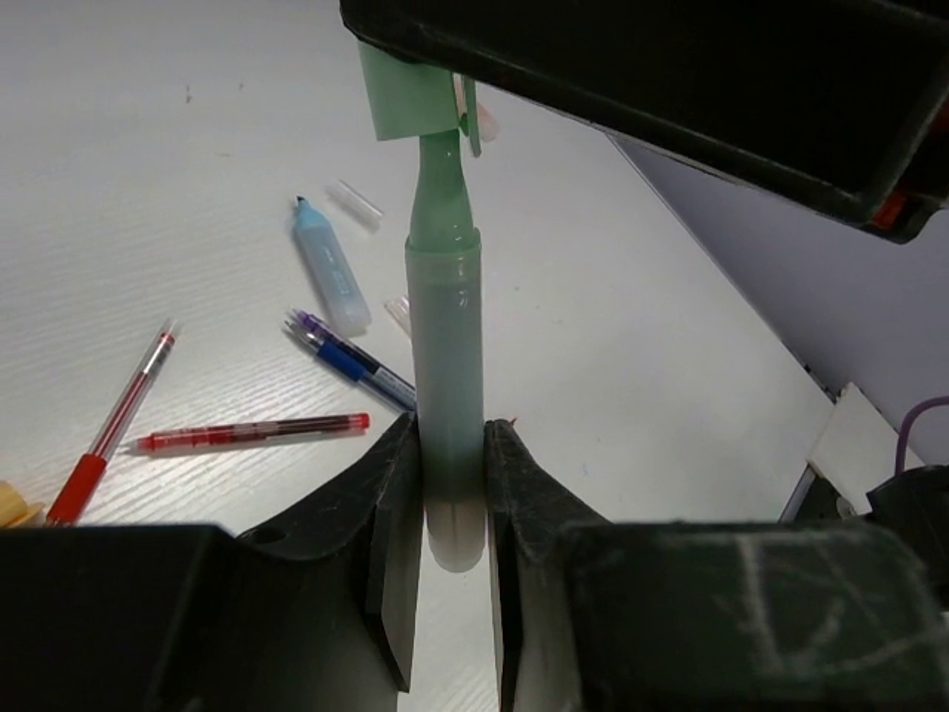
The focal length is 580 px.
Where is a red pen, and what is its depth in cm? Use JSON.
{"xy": [80, 485], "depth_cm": 24.4}
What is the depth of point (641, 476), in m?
0.427
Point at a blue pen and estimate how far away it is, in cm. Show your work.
Location: (315, 236)
Edges: (311, 273), (344, 258)
Span in pixels = sqrt((344 - 311)^2 + (273 - 258)^2) = 36 px
Physical span: about 2.2 cm
Distance from the camera = focal length * physical span / span in pixels = 580 * 2.2 / 36 = 35.4 cm
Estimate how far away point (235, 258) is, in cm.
34.7
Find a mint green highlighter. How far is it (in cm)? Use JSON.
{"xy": [409, 95], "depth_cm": 9.2}
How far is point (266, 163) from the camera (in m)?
0.396
